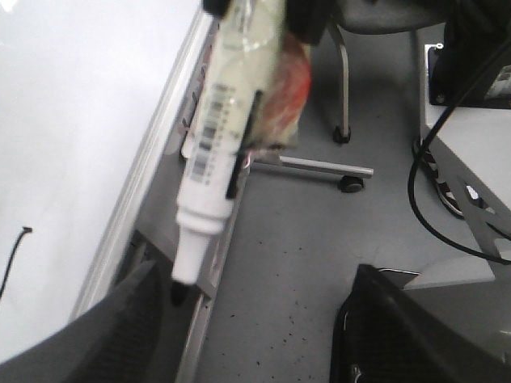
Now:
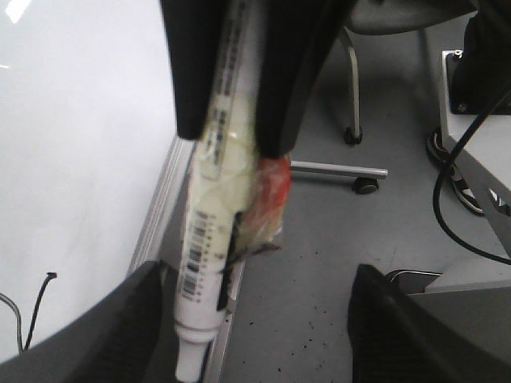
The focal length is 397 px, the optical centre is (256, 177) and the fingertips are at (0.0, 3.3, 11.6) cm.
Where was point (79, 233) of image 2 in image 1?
[56, 191]
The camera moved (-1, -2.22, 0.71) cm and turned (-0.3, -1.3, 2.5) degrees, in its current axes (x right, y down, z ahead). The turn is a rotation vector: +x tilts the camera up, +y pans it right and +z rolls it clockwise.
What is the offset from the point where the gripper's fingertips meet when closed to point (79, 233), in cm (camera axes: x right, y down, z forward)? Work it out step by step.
In image 1: (56, 191)
Lens distortion: small
Without the rotation = (56, 191) rotated by (0.3, 1.3, -2.5) degrees = (68, 197)
Disparity in y = 197 − 233 = -36 px
Pixels from centre = 197 − 177 = 20 px
Depth = (focal length × move down − pixels from centre × move ahead) ÷ disparity = (397 × (-2.22) − 20 × 0.71) ÷ (-36) = (-881.34 − 14.2) ÷ (-36) = -895.54 ÷ (-36) = 24.9 cm
Right of the camera ≈ -11.0 cm
Down from the camera ≈ 3.4 cm
Offset = (right, down, depth) − fingertips = (-11.0, 3.4, 24.9) − (0.0, 3.3, 11.6) = (-11.0, 0.1, 13.3) cm
If I closed now, would that point be between the fingertips? no
